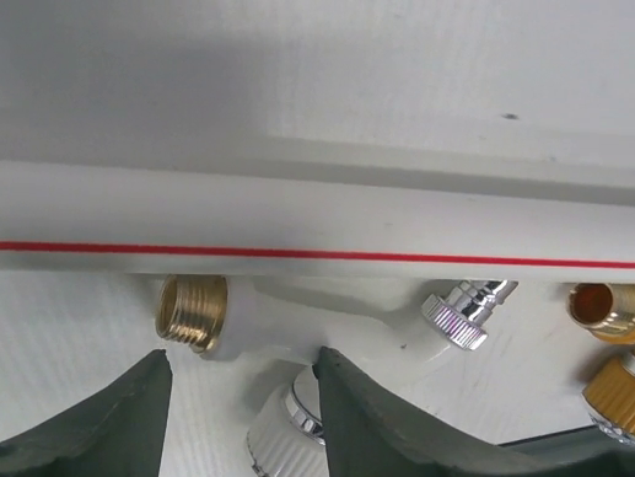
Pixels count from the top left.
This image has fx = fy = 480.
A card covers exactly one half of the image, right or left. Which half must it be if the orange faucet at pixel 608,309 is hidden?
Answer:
right
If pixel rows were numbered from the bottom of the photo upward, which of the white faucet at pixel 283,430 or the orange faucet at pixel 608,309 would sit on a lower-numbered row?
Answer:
the white faucet
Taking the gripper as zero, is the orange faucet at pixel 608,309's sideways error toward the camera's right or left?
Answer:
right
